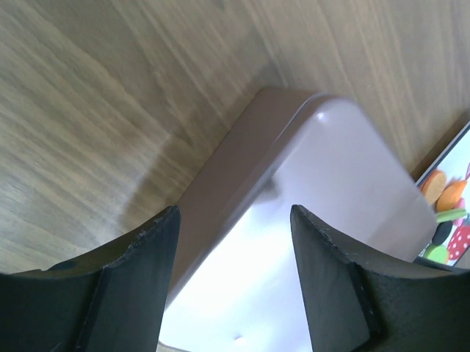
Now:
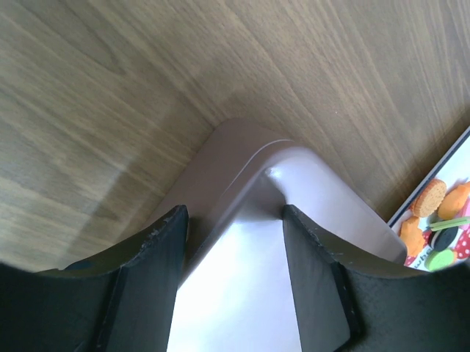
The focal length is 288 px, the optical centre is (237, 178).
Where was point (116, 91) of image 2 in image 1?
[214, 22]
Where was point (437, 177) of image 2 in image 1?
[439, 168]
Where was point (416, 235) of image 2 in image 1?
hidden
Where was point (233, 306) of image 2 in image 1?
hidden
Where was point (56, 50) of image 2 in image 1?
out of view
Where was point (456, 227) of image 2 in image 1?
[451, 223]
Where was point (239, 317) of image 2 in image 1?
hidden
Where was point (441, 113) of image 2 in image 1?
[444, 109]
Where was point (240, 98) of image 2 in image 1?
[301, 54]
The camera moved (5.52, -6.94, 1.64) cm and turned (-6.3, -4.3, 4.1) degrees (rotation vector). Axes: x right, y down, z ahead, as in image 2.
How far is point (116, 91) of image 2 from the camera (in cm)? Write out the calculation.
Match in image 1: (214, 22)
Lens distortion: small
Without the rotation = (214, 22) rotated by (6.3, 4.3, -4.1) degrees = (222, -19)
Disparity in y = -19 - 91 = -110 px
Pixels from centre = -19 - 178 = -197 px
Depth = (focal length * move down - pixels from centre * move ahead) / disparity = (288 * (-6.94) - (-197) * 1.64) / (-110) = (-1998.72 - (-323.08)) / (-110) = -1675.64 / (-110) = 15.2 cm
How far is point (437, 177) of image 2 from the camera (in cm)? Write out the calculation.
Match in image 1: (439, 168)
Lens distortion: small
Without the rotation = (439, 168) rotated by (6.3, 4.3, -4.1) degrees = (474, 118)
Disparity in y = 118 - 177 = -59 px
Pixels from centre = 118 - 178 = -60 px
Depth = (focal length * move down - pixels from centre * move ahead) / disparity = (288 * (-6.94) - (-60) * 1.64) / (-59) = (-1998.72 - (-98.4)) / (-59) = -1900.32 / (-59) = 32.2 cm
